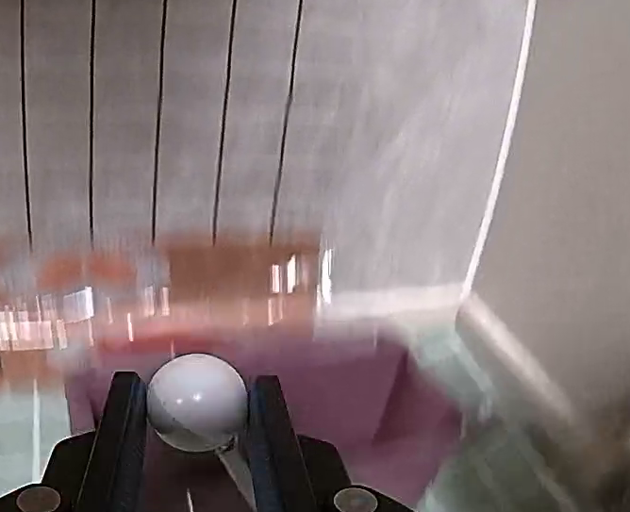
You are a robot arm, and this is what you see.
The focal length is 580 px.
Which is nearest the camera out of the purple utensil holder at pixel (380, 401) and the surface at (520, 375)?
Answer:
purple utensil holder at pixel (380, 401)
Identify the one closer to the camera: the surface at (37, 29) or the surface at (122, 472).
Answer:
surface at (122, 472)
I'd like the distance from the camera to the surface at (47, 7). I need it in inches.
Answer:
10.7
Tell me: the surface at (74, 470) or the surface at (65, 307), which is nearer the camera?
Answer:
surface at (74, 470)
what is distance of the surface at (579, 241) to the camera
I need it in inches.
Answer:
14.7
